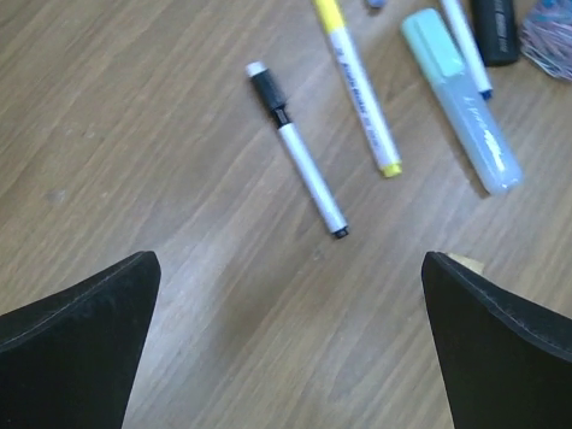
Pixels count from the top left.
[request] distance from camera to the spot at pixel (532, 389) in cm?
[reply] 7.6 centimeters
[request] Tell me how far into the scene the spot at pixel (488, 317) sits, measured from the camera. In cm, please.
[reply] 9.4 centimeters
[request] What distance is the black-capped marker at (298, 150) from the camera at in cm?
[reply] 26.6 centimeters
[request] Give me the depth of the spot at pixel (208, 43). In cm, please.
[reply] 28.1 centimeters
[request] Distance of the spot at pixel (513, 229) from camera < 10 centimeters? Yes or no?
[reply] No
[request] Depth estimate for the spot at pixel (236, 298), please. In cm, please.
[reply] 26.7 centimeters
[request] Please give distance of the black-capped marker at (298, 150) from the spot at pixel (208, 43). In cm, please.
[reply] 8.5 centimeters
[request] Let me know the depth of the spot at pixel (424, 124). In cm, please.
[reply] 27.9 centimeters
